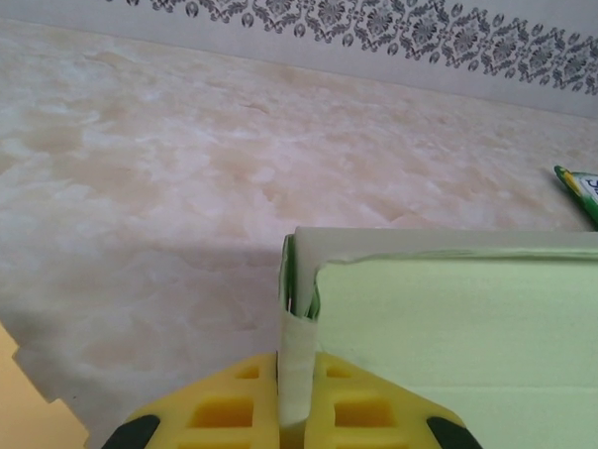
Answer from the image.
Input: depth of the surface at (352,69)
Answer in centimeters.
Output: That's 49.0 centimeters.
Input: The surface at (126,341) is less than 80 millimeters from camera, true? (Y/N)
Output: N.
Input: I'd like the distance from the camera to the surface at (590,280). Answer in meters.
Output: Maybe 0.104 meters.
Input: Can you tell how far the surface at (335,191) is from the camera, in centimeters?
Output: That's 31.6 centimeters.
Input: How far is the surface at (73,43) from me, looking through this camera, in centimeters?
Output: The surface at (73,43) sits about 38.5 centimeters away.
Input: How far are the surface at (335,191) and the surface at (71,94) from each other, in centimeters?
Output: Roughly 23.5 centimeters in a straight line.
